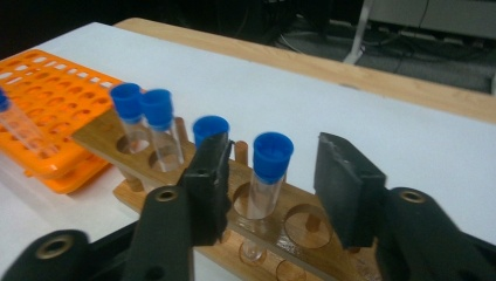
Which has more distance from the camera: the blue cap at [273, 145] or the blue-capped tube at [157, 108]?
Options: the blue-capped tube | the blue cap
the blue-capped tube
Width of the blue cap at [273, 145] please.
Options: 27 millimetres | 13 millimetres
13 millimetres
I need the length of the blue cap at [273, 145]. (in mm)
20 millimetres.
